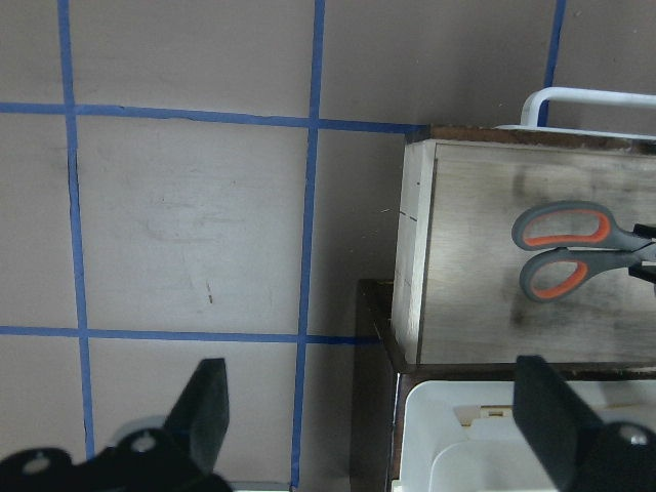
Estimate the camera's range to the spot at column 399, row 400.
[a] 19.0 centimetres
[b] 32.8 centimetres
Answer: b
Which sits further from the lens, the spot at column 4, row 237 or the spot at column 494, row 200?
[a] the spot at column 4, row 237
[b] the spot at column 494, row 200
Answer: a
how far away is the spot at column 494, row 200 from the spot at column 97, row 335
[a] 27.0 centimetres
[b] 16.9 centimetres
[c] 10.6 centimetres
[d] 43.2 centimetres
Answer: d
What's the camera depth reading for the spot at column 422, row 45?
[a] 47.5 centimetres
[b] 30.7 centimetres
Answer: a
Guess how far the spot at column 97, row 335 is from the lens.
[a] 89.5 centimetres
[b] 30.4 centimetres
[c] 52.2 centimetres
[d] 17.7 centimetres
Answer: c
